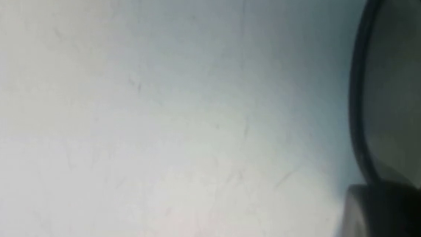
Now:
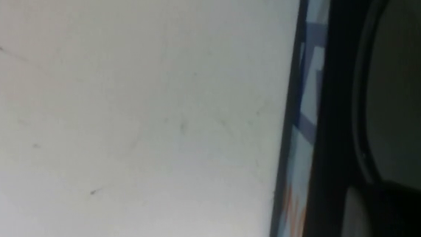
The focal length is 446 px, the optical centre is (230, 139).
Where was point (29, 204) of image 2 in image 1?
out of view
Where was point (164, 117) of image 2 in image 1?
out of view
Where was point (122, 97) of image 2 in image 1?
out of view
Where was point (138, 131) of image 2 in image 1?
out of view
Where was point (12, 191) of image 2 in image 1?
out of view
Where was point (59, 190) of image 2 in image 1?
out of view
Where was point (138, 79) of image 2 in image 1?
out of view
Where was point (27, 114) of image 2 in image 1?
out of view
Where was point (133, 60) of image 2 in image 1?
out of view
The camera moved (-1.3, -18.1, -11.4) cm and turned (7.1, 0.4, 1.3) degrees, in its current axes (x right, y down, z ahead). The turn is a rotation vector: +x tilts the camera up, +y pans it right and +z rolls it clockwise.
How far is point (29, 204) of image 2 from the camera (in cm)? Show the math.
In image 1: out of view, so can't triangulate
Depth by eye ≈ 17.3 cm
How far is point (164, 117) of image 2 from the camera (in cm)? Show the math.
In image 1: out of view, so can't triangulate
Depth by eye ≈ 16.9 cm
